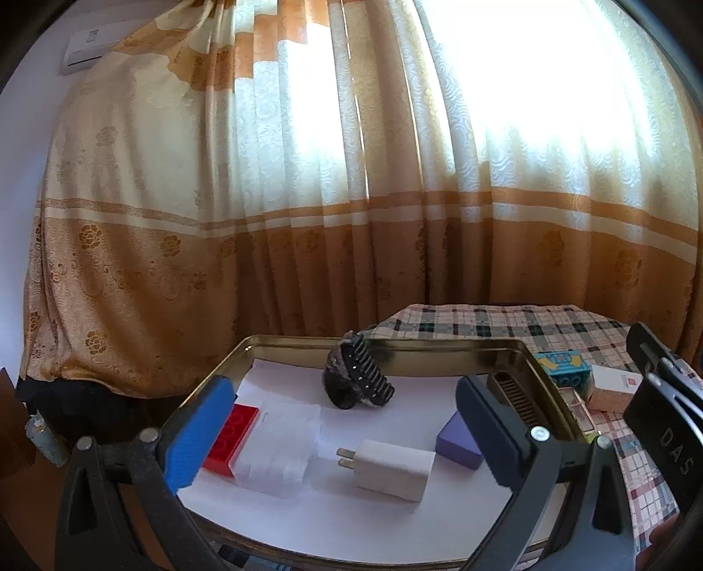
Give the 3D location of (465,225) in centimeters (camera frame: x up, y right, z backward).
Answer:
(15.8, 25.5, -50.9)

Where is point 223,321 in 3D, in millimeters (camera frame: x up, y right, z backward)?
(-88, -505, -1042)

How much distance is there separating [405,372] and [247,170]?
103.0 cm

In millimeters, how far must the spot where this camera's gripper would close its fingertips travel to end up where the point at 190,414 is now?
77

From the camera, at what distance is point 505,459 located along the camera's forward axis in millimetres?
60

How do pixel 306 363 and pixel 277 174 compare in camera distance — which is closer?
pixel 306 363

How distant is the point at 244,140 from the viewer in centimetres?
91.0

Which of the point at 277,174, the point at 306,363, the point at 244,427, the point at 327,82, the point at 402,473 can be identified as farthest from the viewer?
the point at 277,174

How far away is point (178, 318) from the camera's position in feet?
2.767

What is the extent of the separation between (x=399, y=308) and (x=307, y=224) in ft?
1.298

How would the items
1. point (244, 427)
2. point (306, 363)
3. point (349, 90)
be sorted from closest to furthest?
point (244, 427) < point (306, 363) < point (349, 90)

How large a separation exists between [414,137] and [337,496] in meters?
0.622

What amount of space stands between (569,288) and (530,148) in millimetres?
293

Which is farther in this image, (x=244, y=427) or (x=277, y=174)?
(x=277, y=174)

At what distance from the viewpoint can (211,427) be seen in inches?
3.21

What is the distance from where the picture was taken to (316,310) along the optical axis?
36.39 inches

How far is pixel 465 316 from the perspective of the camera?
1.204ft

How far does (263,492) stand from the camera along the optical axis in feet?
0.476

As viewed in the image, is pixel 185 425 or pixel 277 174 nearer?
pixel 185 425

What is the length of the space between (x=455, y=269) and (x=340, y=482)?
20.97 inches

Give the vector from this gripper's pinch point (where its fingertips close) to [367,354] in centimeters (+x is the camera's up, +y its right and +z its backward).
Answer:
(-1.0, 1.9, -9.0)

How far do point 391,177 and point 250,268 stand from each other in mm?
757

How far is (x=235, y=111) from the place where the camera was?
2.936 ft

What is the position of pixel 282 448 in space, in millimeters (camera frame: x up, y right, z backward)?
(-102, -43, -162)

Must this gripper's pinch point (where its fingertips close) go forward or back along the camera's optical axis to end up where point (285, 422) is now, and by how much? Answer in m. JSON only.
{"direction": "forward", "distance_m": 0.057}

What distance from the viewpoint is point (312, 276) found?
881mm

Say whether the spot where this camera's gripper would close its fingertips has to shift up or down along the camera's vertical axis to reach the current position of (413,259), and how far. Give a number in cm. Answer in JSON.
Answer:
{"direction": "up", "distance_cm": 12.8}
